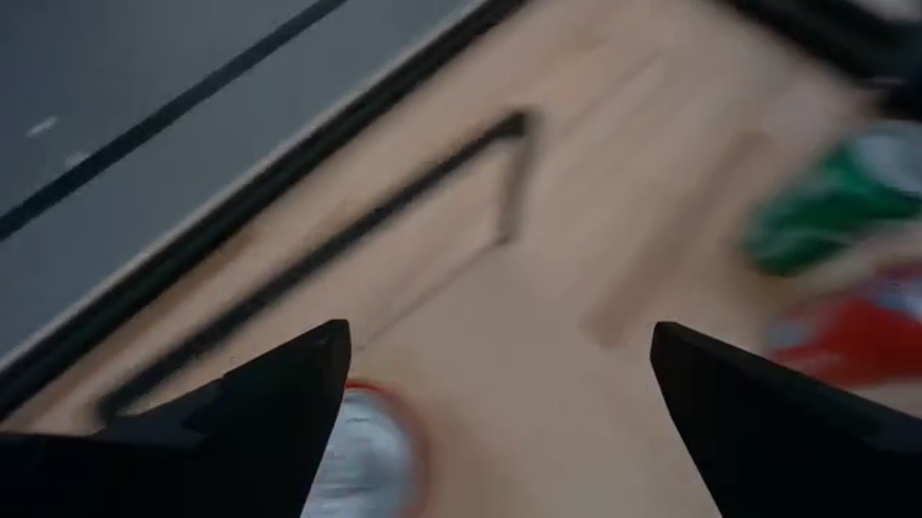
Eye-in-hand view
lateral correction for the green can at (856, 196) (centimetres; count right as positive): +22.1
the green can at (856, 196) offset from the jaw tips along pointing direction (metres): 0.175
